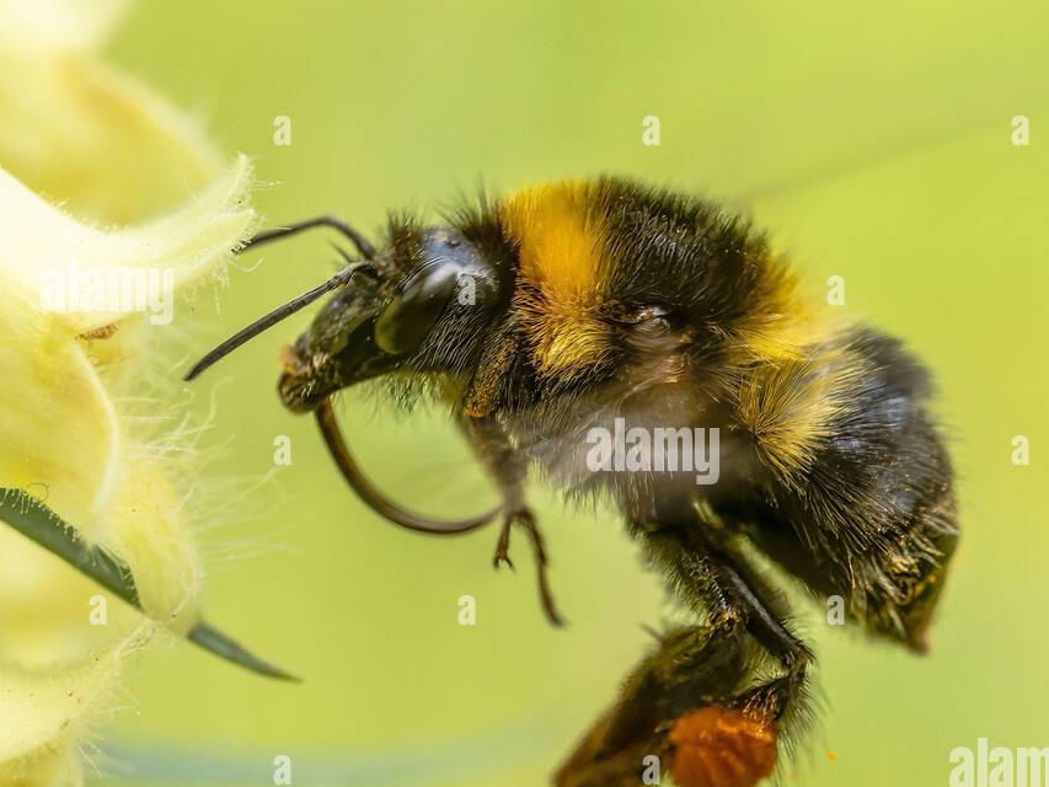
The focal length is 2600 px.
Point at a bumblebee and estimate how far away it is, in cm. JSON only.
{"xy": [648, 376], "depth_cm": 5.4}
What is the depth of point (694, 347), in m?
0.055
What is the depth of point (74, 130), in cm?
5.4
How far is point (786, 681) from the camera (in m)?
0.054
